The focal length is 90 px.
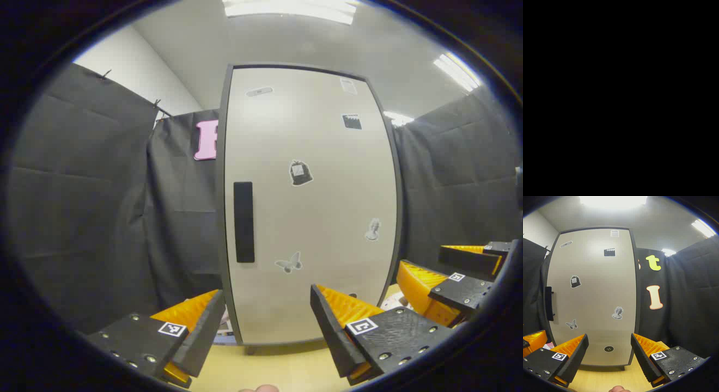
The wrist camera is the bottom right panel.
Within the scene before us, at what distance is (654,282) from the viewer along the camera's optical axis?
113.6 cm

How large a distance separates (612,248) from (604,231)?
0.407ft

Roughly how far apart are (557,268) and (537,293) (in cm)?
82.7

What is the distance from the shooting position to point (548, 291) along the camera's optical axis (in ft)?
0.759

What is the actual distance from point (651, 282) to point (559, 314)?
1.162 m

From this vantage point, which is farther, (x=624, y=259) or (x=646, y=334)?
(x=646, y=334)

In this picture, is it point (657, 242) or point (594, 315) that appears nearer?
point (594, 315)

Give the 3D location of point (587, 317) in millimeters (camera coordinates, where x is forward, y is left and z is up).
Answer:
(284, 118, -97)

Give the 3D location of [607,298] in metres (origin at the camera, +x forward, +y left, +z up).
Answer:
(0.293, 0.047, -0.019)

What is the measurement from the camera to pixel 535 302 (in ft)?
1.998

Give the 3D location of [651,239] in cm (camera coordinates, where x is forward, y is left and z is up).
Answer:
(131.8, -63.5, 119.1)

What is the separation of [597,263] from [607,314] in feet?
0.689

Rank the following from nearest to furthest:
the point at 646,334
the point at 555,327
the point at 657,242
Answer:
the point at 555,327 < the point at 646,334 < the point at 657,242

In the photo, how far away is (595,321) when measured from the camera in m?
0.287

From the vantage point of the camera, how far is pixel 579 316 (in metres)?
0.280

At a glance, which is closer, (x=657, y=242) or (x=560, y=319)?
(x=560, y=319)

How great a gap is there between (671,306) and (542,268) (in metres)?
1.709

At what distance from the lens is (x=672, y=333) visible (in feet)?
2.406

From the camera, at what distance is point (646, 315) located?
1109 mm

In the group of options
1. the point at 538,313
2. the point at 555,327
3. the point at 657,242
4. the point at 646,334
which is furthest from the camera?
the point at 657,242

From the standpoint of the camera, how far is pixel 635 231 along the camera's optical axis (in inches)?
51.07

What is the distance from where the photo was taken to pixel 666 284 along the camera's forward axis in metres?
0.969

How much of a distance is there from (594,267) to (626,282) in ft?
0.429
